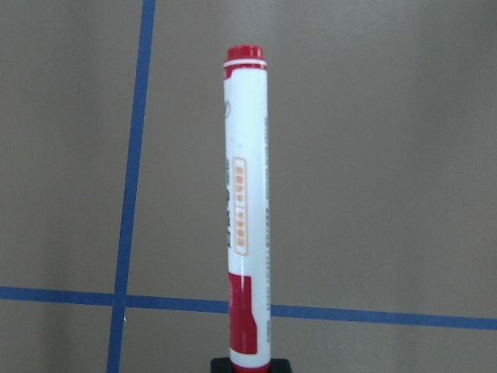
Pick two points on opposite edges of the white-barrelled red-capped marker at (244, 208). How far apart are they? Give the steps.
Real span ≈ 1.3 cm
Endpoints: (229, 209), (268, 208)
Span in pixels = √((268 − 229)² + (209 − 208)²) = 39 px
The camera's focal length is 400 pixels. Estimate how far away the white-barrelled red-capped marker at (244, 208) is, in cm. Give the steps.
Distance = focal length × real span / span in pixels = 400 × 1.3 / 39 = 13.3 cm
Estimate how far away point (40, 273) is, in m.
0.318
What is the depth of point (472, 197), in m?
0.352
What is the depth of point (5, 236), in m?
0.315
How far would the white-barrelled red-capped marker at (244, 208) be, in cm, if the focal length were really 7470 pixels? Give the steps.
Distance = focal length × real span / span in pixels = 7470 × 1.3 / 39 = 249.0 cm
